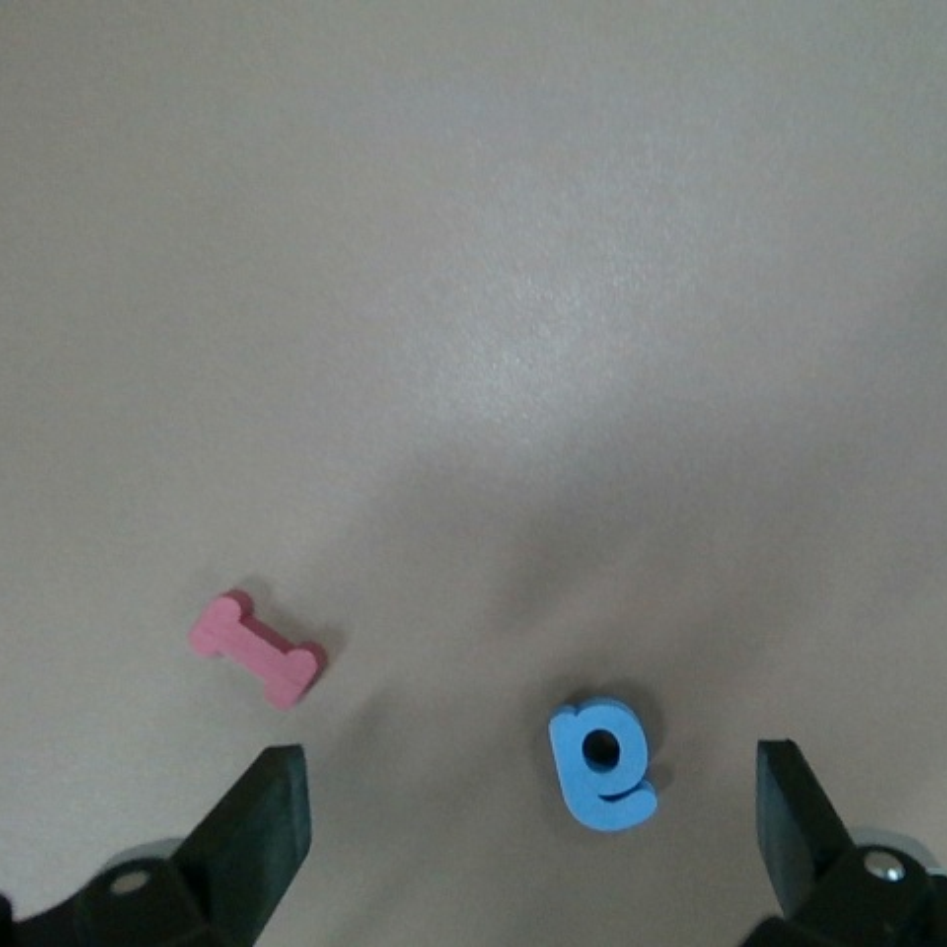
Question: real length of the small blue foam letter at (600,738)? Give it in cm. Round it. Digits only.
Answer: 3

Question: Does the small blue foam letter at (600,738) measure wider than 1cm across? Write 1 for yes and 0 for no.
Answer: 1

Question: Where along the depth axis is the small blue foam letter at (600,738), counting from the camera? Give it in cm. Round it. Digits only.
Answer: 20

